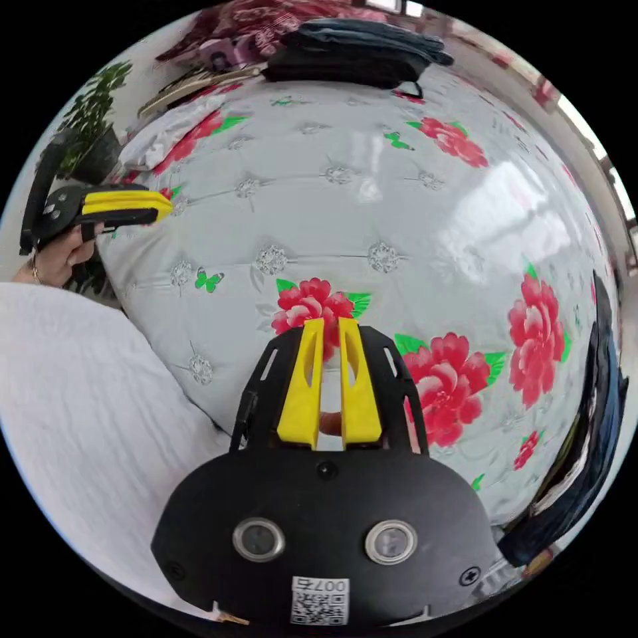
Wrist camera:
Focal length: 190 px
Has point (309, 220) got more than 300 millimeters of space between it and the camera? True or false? false
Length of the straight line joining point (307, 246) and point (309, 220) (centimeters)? About 3.2 centimeters apart.
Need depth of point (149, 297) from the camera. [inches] That's 7.4 inches.
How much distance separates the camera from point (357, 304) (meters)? It's about 0.175 meters away.
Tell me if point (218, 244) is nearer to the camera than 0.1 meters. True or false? false
